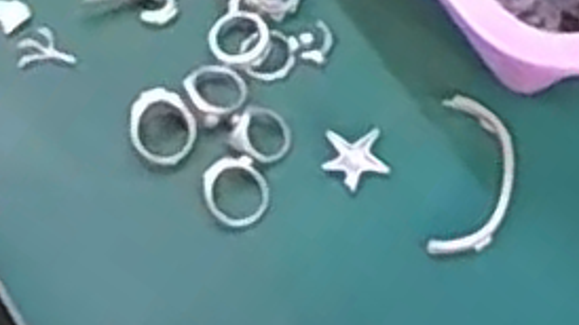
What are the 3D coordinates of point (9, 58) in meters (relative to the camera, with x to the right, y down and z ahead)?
(-0.109, -0.041, 0.503)

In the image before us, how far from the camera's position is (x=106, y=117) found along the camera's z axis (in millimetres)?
489

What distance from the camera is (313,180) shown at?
19.07 inches

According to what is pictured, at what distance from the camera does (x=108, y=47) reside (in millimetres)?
508

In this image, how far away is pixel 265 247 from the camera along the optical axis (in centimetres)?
47.7

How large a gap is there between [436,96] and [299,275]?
89 mm

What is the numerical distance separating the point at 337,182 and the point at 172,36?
0.294 ft

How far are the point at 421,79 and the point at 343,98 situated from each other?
0.104 ft

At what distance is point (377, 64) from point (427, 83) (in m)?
0.021

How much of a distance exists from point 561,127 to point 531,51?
7.0cm

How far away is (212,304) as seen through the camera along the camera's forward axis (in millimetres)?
466

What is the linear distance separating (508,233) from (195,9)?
0.151m

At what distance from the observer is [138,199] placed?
47.5 cm

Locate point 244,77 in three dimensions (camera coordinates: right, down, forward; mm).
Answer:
(-18, -33, 501)

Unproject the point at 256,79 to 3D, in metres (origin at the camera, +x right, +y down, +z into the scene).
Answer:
(-0.013, -0.032, 0.501)

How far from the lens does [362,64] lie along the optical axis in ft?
1.663

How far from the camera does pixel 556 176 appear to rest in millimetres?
490

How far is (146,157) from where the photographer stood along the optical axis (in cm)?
48.3
